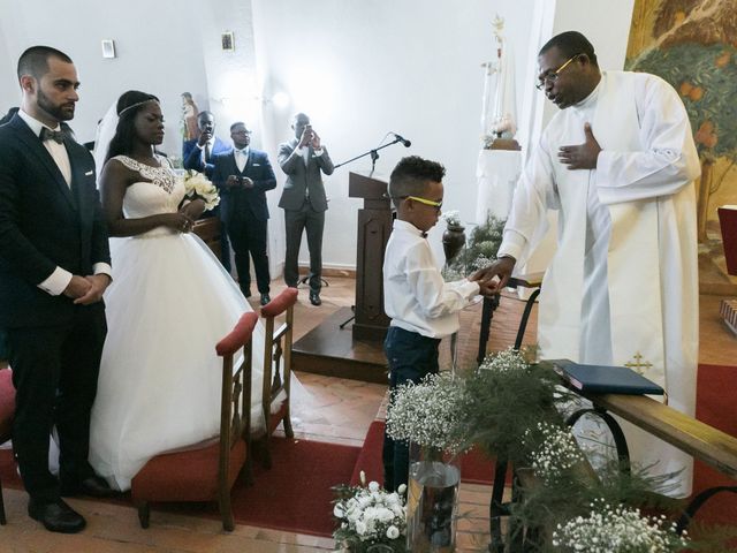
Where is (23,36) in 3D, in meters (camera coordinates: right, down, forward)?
(-4.52, -3.14, 6.47)

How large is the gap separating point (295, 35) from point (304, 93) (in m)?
0.73

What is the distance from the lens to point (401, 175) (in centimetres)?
195

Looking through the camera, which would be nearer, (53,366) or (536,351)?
(536,351)

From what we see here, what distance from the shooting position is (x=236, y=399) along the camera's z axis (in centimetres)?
224

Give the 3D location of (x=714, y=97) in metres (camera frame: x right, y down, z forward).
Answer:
(3.66, -1.90, 5.23)

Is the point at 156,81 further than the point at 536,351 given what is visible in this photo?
Yes

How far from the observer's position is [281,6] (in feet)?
21.1

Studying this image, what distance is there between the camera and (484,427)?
3.58 feet

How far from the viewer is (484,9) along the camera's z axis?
5.96 m

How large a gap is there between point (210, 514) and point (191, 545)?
0.68 feet

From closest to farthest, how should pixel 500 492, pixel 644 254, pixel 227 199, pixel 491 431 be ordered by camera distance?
pixel 491 431
pixel 500 492
pixel 644 254
pixel 227 199

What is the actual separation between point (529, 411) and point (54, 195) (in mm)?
1992

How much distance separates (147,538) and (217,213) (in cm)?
444

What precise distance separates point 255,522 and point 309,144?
164 inches

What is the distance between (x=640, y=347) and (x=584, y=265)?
0.41m

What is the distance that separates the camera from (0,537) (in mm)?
2160

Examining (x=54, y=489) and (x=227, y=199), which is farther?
(x=227, y=199)

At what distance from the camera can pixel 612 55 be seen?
4.12m

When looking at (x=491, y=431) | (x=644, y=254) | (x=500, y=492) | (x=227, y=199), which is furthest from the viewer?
(x=227, y=199)

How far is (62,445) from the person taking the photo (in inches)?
91.4

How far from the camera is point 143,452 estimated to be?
2264 millimetres

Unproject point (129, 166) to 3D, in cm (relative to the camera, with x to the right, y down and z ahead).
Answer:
(-121, -56, 250)
